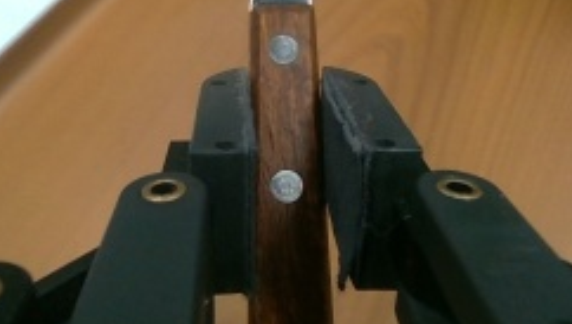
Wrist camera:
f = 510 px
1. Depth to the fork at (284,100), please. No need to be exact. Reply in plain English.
Looking through the camera, the fork at (284,100) is about 104 millimetres away.
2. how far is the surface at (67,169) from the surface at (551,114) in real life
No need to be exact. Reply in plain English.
Taking depth into account, the surface at (551,114) and the surface at (67,169) are 181 millimetres apart.
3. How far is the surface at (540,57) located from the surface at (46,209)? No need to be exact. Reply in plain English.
Measured point to point, the surface at (540,57) and the surface at (46,209) are 198 millimetres apart.
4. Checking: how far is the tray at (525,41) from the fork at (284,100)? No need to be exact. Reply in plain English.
The actual distance between the tray at (525,41) and the fork at (284,100) is close to 154 millimetres.
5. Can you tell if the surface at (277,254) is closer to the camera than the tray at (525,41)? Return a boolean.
True
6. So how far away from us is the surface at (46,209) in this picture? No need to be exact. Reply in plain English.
The surface at (46,209) is at a depth of 178 millimetres.
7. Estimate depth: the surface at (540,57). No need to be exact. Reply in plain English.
Relative to the camera, the surface at (540,57) sits at a depth of 210 millimetres.
